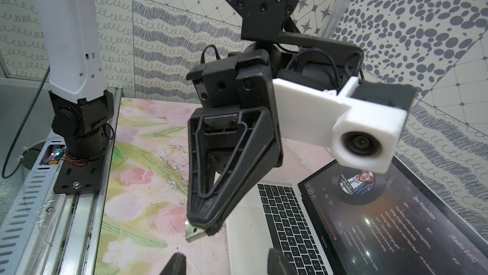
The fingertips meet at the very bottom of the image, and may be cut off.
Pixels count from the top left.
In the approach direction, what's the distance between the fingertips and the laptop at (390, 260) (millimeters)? 147
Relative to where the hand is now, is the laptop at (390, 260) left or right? right
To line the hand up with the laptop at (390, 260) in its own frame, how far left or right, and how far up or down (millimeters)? 276 right and 203 down
